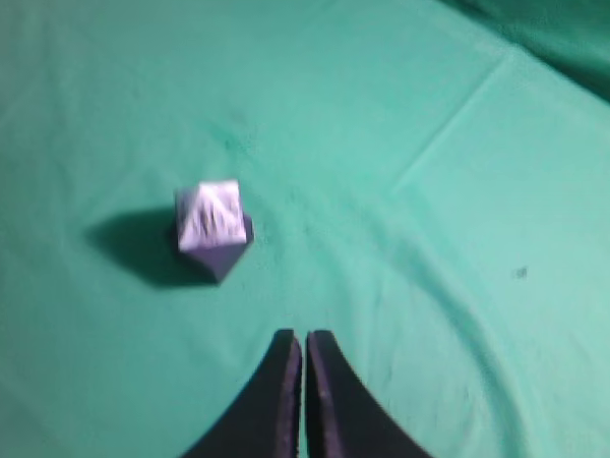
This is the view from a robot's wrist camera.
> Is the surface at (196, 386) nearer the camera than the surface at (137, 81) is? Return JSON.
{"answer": true}
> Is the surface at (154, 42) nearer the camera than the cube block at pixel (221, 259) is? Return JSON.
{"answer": false}
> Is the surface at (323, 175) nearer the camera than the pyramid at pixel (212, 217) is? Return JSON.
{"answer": false}
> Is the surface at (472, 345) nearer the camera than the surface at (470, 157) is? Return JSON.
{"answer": true}
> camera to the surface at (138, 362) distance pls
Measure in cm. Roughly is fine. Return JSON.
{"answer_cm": 46}
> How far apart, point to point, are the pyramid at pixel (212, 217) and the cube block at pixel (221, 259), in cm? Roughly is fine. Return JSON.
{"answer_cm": 4}
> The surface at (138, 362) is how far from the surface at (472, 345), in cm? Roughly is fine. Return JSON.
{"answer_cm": 31}
